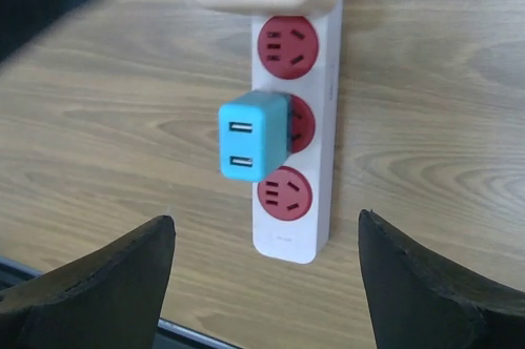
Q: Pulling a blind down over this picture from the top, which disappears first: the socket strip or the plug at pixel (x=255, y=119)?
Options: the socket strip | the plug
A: the plug
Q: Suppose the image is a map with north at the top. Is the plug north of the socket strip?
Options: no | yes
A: yes
